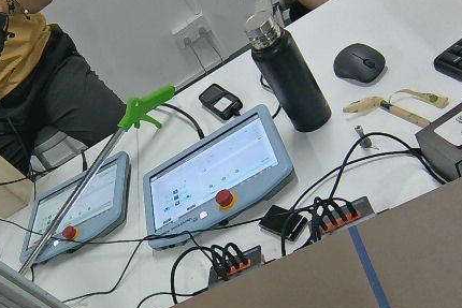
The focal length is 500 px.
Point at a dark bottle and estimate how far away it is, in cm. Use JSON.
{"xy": [276, 54], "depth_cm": 78.2}
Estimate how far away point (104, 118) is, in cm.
147.7
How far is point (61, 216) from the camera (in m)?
1.09
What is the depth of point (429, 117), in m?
0.76
